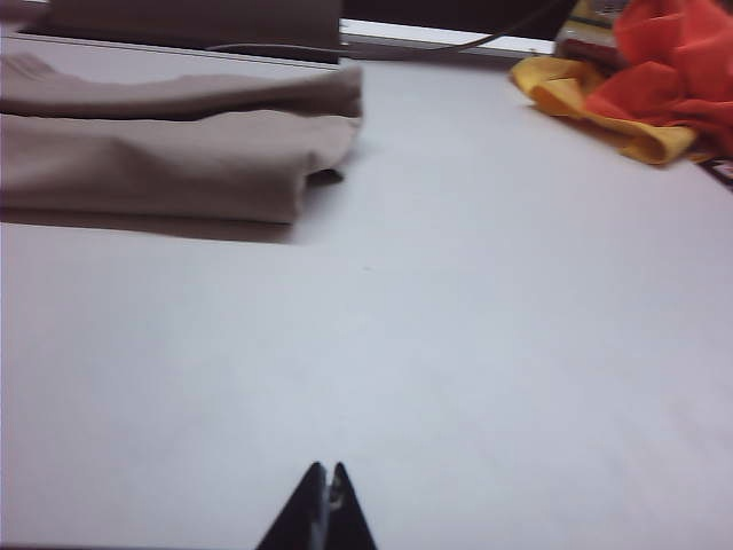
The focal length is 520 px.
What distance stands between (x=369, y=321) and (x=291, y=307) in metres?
0.05

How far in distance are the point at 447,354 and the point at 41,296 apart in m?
0.22

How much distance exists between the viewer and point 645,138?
54.1 cm

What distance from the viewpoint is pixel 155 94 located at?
1.375 ft

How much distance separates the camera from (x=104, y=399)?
0.785ft

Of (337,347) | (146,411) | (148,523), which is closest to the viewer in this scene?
(148,523)

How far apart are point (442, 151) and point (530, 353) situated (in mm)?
253

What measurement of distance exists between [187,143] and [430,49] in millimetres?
469

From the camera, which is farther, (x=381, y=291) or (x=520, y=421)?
(x=381, y=291)

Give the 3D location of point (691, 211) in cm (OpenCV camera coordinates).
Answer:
(27.4, -5.3, 45.2)

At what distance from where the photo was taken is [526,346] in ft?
0.97

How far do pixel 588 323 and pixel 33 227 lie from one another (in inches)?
13.82

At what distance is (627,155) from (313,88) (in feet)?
1.06

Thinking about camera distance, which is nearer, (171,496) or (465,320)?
(171,496)

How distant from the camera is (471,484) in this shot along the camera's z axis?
0.23m

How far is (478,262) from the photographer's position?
35.5cm

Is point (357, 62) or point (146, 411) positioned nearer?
point (146, 411)

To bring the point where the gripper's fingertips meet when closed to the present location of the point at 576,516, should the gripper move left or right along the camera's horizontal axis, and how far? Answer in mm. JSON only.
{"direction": "right", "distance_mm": 94}

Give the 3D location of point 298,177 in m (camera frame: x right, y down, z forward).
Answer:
(-0.050, -0.064, 0.345)

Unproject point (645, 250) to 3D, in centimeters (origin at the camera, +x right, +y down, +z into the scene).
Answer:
(20.5, -1.7, 39.4)

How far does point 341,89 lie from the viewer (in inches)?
17.31

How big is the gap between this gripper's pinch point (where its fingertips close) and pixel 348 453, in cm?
14.2

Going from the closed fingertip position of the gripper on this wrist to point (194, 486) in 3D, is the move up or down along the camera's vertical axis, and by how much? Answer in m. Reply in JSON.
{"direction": "down", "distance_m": 0.049}

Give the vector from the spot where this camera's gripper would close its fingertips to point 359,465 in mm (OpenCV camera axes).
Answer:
(3, 47, 131)

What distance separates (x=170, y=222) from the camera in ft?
1.15

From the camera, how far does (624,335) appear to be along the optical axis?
31.4 cm

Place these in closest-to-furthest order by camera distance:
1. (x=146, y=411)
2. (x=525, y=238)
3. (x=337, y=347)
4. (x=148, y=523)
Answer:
1. (x=148, y=523)
2. (x=146, y=411)
3. (x=337, y=347)
4. (x=525, y=238)
